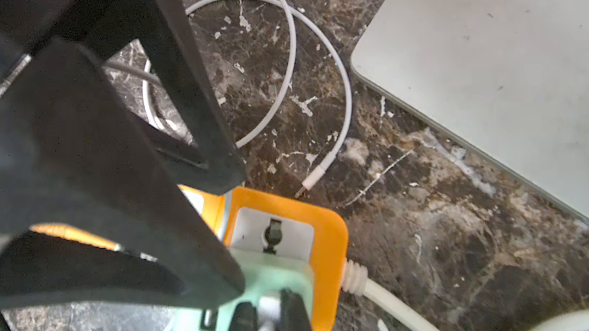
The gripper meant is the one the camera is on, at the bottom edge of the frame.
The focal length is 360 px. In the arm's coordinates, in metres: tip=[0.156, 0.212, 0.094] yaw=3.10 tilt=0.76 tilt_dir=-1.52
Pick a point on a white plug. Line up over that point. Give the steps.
White plug: pixel (269, 306)
Going straight down, the gripper lands at: (284, 276)
Error right in the image: about 0.000 m
Error up in the image: about 0.002 m
Image right, in the arm's axes = (cos(yaw), sin(yaw)) = (cos(3.10), sin(3.10)) = (-0.999, 0.042)
Image up, in the arm's axes = (-sin(yaw), cos(yaw)) = (-0.042, -0.999)
Move = error right * image right + error up * image up = 0.000 * (-0.999, 0.042) + 0.002 * (-0.042, -0.999) = (0.000, -0.002) m
Target = tip + move = (0.156, 0.212) + (0.000, -0.002) = (0.156, 0.210) m
Length of the move = sqrt(0.000^2 + (-0.002)^2) = 0.002 m
Lined up before moving (within 0.02 m)? 0.002 < 0.02, so yes
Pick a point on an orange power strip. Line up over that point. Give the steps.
Orange power strip: pixel (331, 266)
Going straight down, the gripper lands at: (284, 276)
Error right in the image: about 0.021 m
Error up in the image: about 0.007 m
Image right, in the arm's axes = (cos(yaw), sin(yaw)) = (cos(3.10), sin(3.10)) = (-0.999, 0.042)
Image up, in the arm's axes = (-sin(yaw), cos(yaw)) = (-0.042, -0.999)
Move = error right * image right + error up * image up = 0.021 * (-0.999, 0.042) + 0.007 * (-0.042, -0.999) = (-0.021, -0.006) m
Target = tip + move = (0.156, 0.212) + (-0.021, -0.006) = (0.135, 0.206) m
Length of the move = sqrt((-0.021)^2 + (-0.006)^2) = 0.022 m
Lined up before moving (within 0.02 m)? 0.022 >= 0.02, so no
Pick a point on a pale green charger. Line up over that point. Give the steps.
Pale green charger: pixel (193, 328)
Going straight down, the gripper lands at: (284, 276)
Error right in the image: about -0.023 m
Error up in the image: about -0.005 m
Image right, in the arm's axes = (cos(yaw), sin(yaw)) = (cos(3.10), sin(3.10)) = (-0.999, 0.042)
Image up, in the arm's axes = (-sin(yaw), cos(yaw)) = (-0.042, -0.999)
Move = error right * image right + error up * image up = -0.023 * (-0.999, 0.042) + (-0.005) * (-0.042, -0.999) = (0.023, 0.004) m
Target = tip + move = (0.156, 0.212) + (0.023, 0.004) = (0.179, 0.216) m
Length of the move = sqrt(0.023^2 + 0.004^2) = 0.023 m
Lined up before moving (within 0.02 m)? 0.023 >= 0.02, so no
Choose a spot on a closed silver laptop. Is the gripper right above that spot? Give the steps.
Closed silver laptop: pixel (587, 17)
Going straight down, the gripper lands at: (284, 276)
Error right in the image: about 0.150 m
Error up in the image: about 0.114 m
Image right, in the arm's axes = (cos(yaw), sin(yaw)) = (cos(3.10), sin(3.10)) = (-0.999, 0.042)
Image up, in the arm's axes = (-sin(yaw), cos(yaw)) = (-0.042, -0.999)
Move = error right * image right + error up * image up = 0.150 * (-0.999, 0.042) + 0.114 * (-0.042, -0.999) = (-0.155, -0.108) m
Target = tip + move = (0.156, 0.212) + (-0.155, -0.108) = (0.001, 0.104) m
Length of the move = sqrt((-0.155)^2 + (-0.108)^2) = 0.189 m
Lined up (within 0.02 m)? 0.189 >= 0.02, so no
